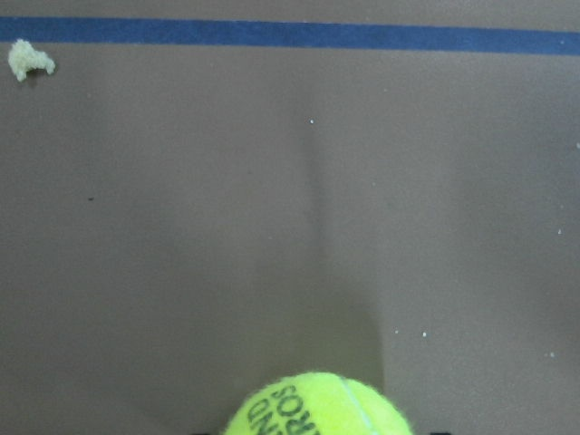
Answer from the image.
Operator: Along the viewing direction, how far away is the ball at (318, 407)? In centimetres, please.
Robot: It's 12.0 cm away.
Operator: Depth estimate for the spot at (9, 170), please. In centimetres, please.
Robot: Roughly 16.0 cm.
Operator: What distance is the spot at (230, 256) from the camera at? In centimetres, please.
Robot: That's 16.5 cm.
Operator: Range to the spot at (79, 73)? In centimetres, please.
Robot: Around 16.1 cm.
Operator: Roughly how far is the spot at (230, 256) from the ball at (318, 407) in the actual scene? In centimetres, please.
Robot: About 6.7 cm.
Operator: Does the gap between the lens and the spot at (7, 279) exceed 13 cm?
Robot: yes
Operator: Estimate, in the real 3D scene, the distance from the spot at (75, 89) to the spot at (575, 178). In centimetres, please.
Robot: 20.3 cm or so.
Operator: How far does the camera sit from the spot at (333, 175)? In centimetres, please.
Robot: That's 16.7 cm.
